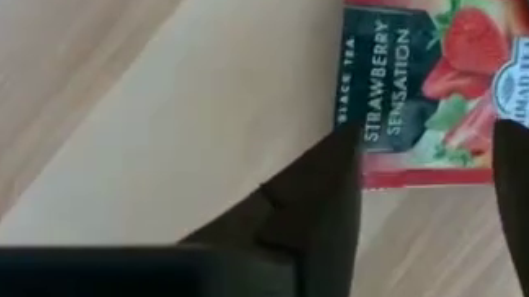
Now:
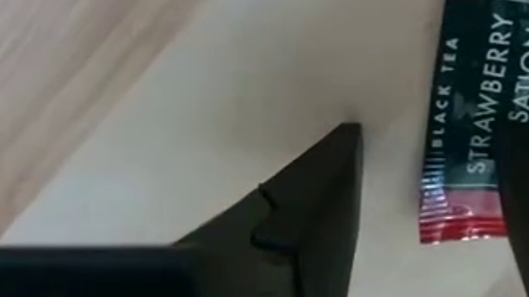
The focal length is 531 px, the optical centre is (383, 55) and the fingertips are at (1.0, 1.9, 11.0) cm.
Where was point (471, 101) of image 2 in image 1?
[365, 85]
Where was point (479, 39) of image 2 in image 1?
[368, 39]
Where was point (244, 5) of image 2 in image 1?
[189, 30]
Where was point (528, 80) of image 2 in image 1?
[402, 66]
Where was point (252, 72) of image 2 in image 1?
[202, 77]
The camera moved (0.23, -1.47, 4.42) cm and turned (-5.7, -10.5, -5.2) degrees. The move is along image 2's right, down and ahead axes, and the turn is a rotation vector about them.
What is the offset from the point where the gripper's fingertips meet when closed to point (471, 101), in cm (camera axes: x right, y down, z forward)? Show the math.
In image 1: (365, 85)
Lens distortion: small
With the camera's turn undone = (365, 85) rotated by (5.7, 10.5, 5.2) degrees = (463, 35)
Parallax in y = 35 - 101 = -66 px
Pixels from centre = 35 - 55 = -20 px
Depth = (focal length × move down - pixels from centre × move ahead) / parallax = (531 × (-1.47) - (-20) × 4.42) / (-66) = (-780.57 - (-88.4)) / (-66) = -692.17 / (-66) = 10.5 cm
Right of the camera = (x - centre x) × depth / focal length = (471 - 383) × 10.5 / 531 = 1.7 cm
Down from the camera = (y - centre y) × depth / focal length = (101 - 55) × 10.5 / 531 = 0.9 cm
Offset = (right, down, depth) - fingertips = (1.7, 0.9, 10.5) - (1.0, 1.9, 11.0) = (0.7, -1.0, -0.5) cm
Would the fingertips close on that exact spot? maybe
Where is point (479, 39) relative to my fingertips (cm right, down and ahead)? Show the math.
In image 1: (368, 39)
Lens distortion: small
With the camera's turn undone = (368, 39) rotated by (5.7, 10.5, 5.2) degrees = (470, -12)
Parallax in y = -12 - 39 = -51 px
Pixels from centre = -12 - 55 = -67 px
Depth = (focal length × move down - pixels from centre × move ahead) / parallax = (531 × (-1.47) - (-67) × 4.42) / (-51) = (-780.57 - (-296.14)) / (-51) = -484.43 / (-51) = 9.5 cm
Right of the camera = (x - centre x) × depth / focal length = (479 - 383) × 9.5 / 531 = 1.7 cm
Down from the camera = (y - centre y) × depth / focal length = (39 - 55) × 9.5 / 531 = -0.3 cm
Offset = (right, down, depth) - fingertips = (1.7, -0.3, 9.5) - (1.0, 1.9, 11.0) = (0.7, -2.2, -1.5) cm
Would the fingertips close on that exact spot? no
